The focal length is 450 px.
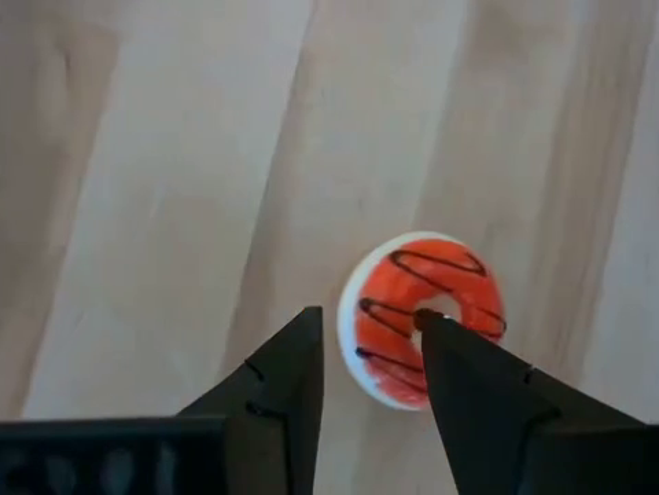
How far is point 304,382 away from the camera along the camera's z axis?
0.069m

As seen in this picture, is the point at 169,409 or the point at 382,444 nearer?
the point at 169,409

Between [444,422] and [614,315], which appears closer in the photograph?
[444,422]

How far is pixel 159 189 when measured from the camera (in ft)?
0.445

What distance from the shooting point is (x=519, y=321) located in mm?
184

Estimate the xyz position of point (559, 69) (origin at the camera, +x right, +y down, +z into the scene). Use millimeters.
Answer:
(104, -80, 198)

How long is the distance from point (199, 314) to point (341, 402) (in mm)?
57

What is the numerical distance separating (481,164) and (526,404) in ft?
0.440

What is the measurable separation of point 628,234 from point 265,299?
0.585 feet

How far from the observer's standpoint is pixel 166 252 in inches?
5.34

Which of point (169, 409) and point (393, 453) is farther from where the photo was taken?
point (393, 453)

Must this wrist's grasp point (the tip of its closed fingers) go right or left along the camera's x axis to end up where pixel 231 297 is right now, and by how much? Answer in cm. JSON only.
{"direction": "left", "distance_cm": 4.3}

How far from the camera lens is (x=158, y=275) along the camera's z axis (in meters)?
0.134

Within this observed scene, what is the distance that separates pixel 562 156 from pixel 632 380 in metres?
0.112

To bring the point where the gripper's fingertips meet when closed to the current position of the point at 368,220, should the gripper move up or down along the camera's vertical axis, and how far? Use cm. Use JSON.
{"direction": "up", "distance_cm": 3.0}

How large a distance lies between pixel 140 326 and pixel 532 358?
6.03 inches

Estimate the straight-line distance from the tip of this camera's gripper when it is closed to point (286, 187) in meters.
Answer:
0.063

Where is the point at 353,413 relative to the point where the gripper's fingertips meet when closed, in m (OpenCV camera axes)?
(-0.004, 0.038, 0.046)

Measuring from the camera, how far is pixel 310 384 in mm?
73

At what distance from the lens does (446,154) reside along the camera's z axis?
0.570 ft

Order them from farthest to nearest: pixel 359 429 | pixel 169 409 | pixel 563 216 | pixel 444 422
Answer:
pixel 563 216
pixel 359 429
pixel 169 409
pixel 444 422

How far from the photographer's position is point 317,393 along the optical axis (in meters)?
0.082

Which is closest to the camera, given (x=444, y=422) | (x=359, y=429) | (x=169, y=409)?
(x=444, y=422)

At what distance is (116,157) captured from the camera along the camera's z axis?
132 mm

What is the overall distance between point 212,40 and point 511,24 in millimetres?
128

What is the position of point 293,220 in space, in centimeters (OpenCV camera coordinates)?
(-1.2, -0.9, 15.0)

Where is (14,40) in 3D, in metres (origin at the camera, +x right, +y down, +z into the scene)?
(-0.087, -0.057, 0.124)
